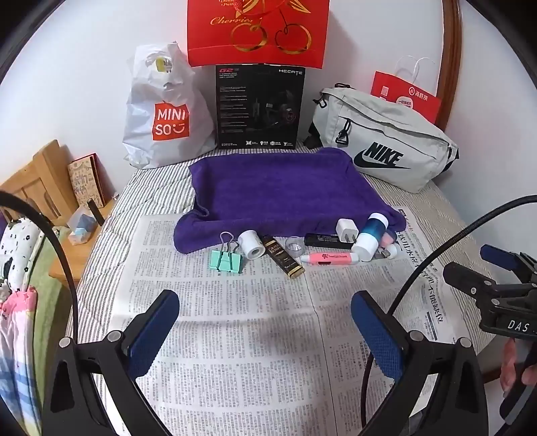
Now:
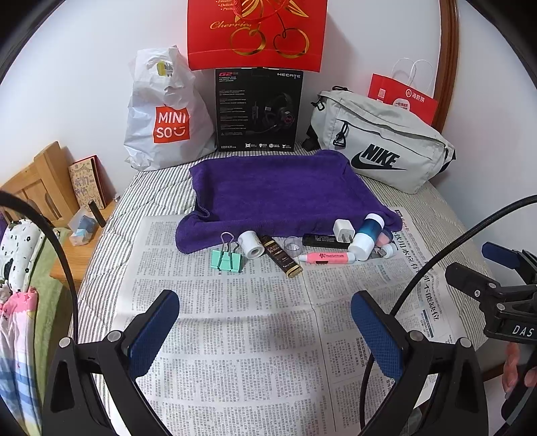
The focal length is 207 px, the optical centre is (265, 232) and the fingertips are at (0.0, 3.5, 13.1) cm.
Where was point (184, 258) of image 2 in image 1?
[183, 259]
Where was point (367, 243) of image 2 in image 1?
[370, 243]
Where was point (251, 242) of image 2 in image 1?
[252, 242]
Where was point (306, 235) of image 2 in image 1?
[309, 235]
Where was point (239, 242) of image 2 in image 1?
[239, 242]
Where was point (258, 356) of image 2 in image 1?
[258, 360]
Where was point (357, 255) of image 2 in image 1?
[361, 255]
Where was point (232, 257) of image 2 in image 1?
[232, 257]
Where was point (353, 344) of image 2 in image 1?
[357, 348]
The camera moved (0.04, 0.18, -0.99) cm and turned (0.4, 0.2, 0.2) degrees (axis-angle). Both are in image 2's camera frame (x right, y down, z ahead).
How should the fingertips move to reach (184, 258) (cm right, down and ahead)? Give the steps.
In image 1: (183, 259)
Lens distortion: small
Corrected for the turn = (183, 259) rotated by (-0.4, -0.2, -0.2) degrees = (182, 261)
Parallax in y = 261 − 258 = 3 px, too small to triangulate
Estimated depth ≈ 29.4 cm
Right of the camera ≈ -12.1 cm
Down from the camera ≈ 3.9 cm
Offset = (right, down, depth) − fingertips = (-12.1, 3.9, 29.4) − (0.0, 3.5, 13.1) = (-12.1, 0.4, 16.3) cm
Would closing now pinch that exact spot? no
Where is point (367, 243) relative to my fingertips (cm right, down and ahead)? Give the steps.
In image 1: (370, 243)
Lens distortion: small
Corrected for the turn = (370, 243) rotated by (-0.4, -0.2, -0.2) degrees = (369, 244)
Parallax in x = 369 − 367 = 2 px, too small to triangulate
Estimated depth ≈ 28.2 cm
Right of the camera ≈ 15.2 cm
Down from the camera ≈ 1.6 cm
Offset = (right, down, depth) − fingertips = (15.2, 1.6, 28.2) − (0.0, 3.5, 13.1) = (15.2, -1.9, 15.1) cm
Would closing now pinch that exact spot? no
